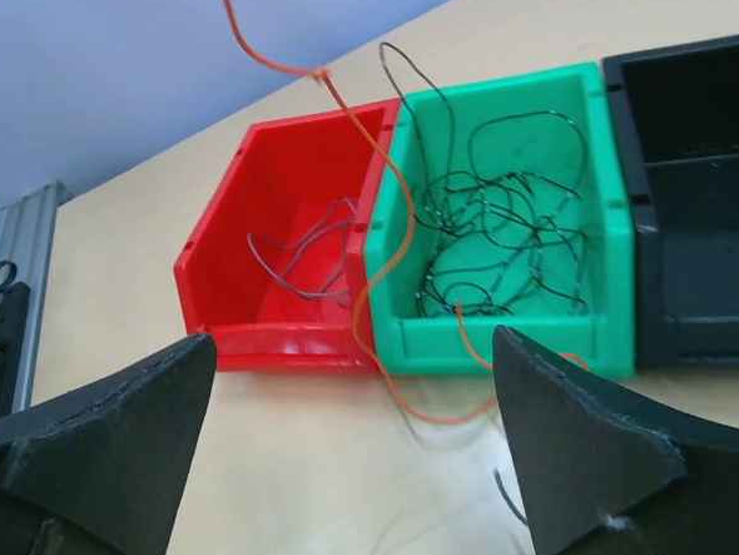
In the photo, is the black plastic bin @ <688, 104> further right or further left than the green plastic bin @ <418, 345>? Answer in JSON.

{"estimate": "right"}

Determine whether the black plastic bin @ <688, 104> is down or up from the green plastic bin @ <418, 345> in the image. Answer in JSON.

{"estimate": "up"}

